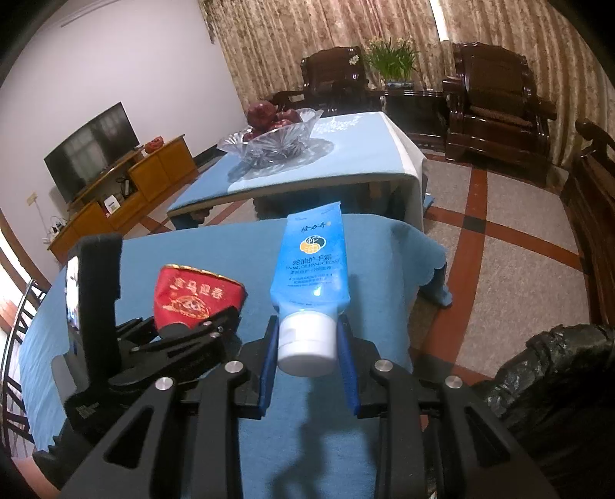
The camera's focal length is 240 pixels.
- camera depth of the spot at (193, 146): 278 centimetres
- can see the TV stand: Yes
